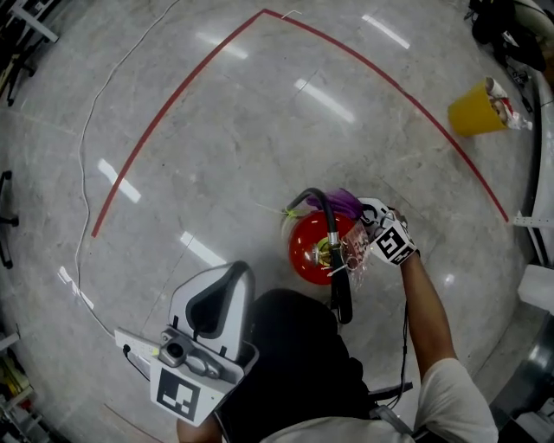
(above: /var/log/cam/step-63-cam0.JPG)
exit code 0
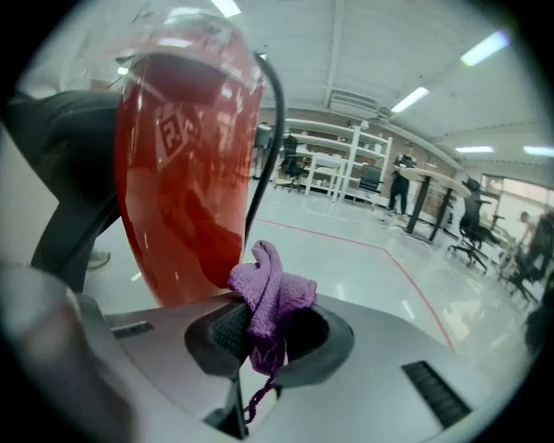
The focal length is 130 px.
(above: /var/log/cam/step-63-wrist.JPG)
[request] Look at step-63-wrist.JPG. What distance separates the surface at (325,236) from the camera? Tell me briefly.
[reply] I'd estimate 768 mm.
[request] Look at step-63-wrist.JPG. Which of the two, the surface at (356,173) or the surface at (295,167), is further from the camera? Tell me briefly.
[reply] That's the surface at (356,173).
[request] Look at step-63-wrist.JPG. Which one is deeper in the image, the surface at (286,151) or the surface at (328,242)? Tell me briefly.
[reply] The surface at (286,151) is farther.
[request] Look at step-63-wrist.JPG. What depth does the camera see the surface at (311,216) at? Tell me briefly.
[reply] It's about 1113 mm away.
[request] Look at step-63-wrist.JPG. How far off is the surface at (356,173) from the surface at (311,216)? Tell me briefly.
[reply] Straight line: 3225 mm.
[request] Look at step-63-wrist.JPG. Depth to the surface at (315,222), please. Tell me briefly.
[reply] Close to 984 mm.
